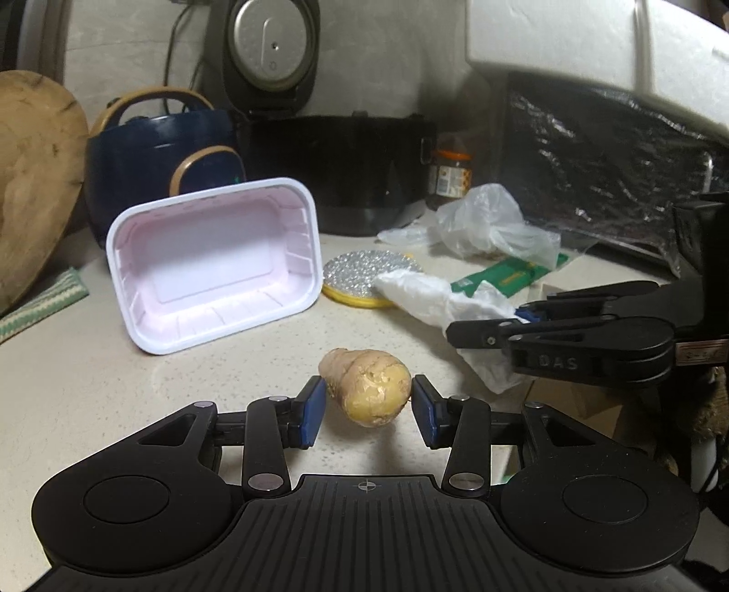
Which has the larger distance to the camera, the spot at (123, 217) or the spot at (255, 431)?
The spot at (123, 217).

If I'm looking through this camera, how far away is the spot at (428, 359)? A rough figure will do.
Around 25 cm.

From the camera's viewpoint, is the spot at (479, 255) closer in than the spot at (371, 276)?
No.

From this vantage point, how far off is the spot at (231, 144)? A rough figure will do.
Around 36 cm.

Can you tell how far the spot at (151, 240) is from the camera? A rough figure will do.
Around 26 cm.

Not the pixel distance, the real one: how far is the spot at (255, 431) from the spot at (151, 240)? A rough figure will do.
Around 25 cm.

